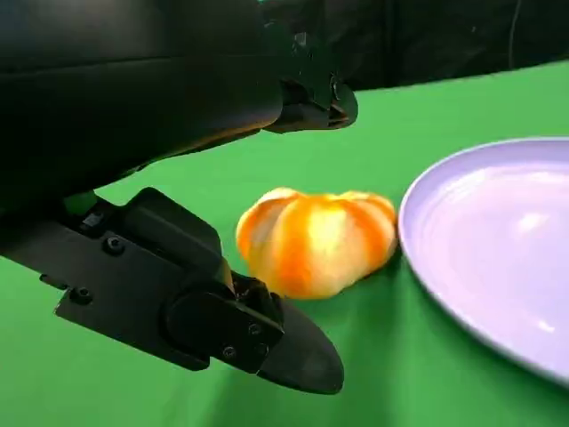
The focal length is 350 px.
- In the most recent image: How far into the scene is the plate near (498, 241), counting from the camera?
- 8.5 in
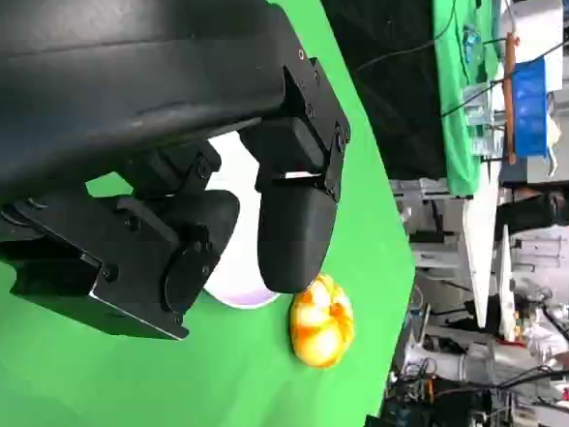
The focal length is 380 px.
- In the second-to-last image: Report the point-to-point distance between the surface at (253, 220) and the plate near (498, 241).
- 6.1 in
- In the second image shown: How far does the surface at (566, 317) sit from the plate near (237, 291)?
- 87.2 in
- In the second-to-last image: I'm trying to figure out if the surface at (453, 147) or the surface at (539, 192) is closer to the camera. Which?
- The surface at (539, 192)
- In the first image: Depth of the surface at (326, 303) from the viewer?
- 8.2 in
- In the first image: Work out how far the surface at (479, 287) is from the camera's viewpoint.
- 7.6 in
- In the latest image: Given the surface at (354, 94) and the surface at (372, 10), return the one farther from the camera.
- The surface at (372, 10)
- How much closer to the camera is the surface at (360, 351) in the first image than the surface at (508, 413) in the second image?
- 87.3 in
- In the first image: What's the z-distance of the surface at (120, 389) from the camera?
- 7.5 in
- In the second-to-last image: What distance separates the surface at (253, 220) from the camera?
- 9.0 in
